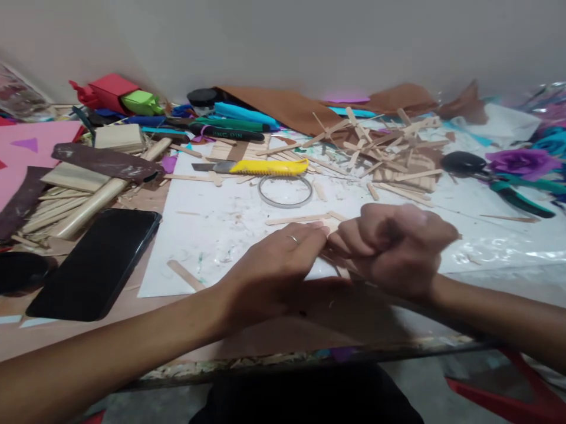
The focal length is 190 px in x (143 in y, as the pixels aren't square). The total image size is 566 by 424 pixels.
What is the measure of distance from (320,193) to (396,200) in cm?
12.1

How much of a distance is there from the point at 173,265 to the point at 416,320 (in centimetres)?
28.6

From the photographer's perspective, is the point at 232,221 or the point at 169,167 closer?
the point at 232,221

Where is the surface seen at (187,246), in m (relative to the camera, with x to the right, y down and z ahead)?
(-0.120, 0.059, 0.243)

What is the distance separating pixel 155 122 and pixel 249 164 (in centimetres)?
22.5

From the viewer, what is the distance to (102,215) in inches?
10.29

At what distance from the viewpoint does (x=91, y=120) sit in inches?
14.58

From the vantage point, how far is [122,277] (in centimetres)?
21.8

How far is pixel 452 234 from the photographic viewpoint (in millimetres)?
90

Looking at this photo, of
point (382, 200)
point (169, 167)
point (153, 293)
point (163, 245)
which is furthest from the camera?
point (169, 167)

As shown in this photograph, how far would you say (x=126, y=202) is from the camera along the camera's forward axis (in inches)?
11.23

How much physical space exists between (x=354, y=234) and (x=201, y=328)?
0.157 m

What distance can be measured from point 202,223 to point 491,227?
1.358 ft

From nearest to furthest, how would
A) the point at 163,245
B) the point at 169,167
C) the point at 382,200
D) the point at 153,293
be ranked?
the point at 153,293 < the point at 163,245 < the point at 382,200 < the point at 169,167

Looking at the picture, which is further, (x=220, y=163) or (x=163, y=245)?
(x=220, y=163)

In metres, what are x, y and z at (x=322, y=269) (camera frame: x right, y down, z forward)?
(0.048, 0.093, 0.221)

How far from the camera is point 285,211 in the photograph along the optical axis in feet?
0.893

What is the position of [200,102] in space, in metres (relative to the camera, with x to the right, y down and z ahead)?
(-0.148, -0.263, 0.352)

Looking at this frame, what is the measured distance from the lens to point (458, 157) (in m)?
0.312

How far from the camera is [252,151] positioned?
324 millimetres

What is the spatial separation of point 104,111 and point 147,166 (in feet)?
0.847

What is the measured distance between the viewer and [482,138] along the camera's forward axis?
357 mm

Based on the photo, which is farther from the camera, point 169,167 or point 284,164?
point 169,167
